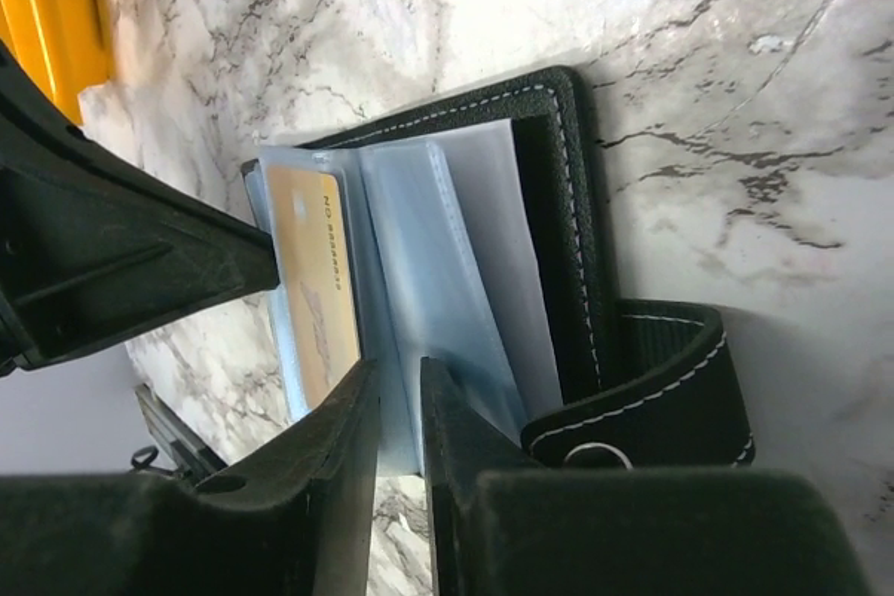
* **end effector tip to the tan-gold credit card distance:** 2.1 inches
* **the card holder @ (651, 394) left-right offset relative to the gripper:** right by 1.5 inches
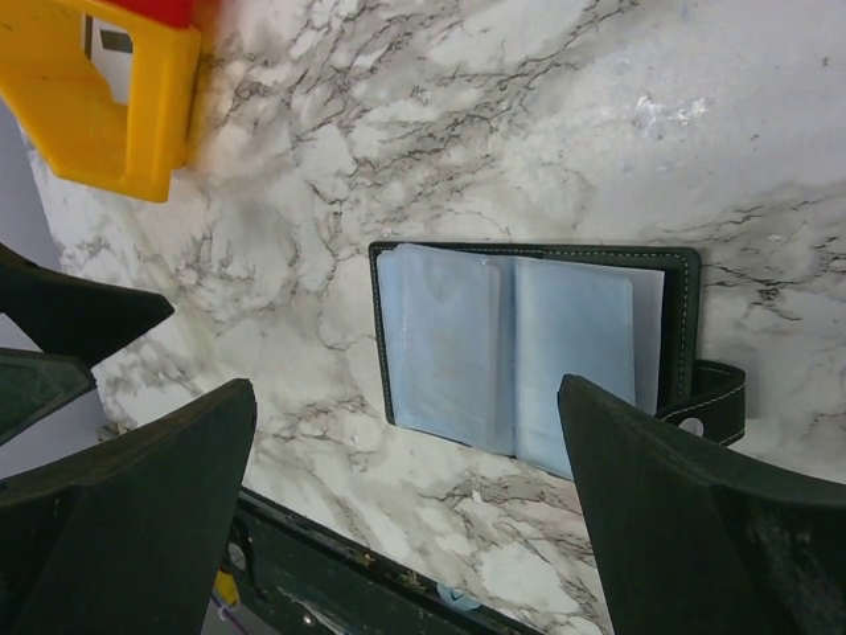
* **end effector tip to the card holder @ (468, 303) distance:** 3.6 inches
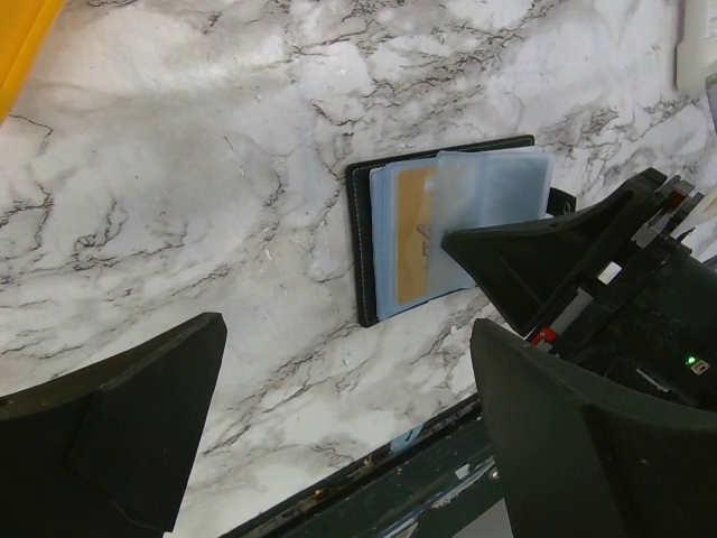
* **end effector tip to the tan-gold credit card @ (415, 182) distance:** 5.7 inches
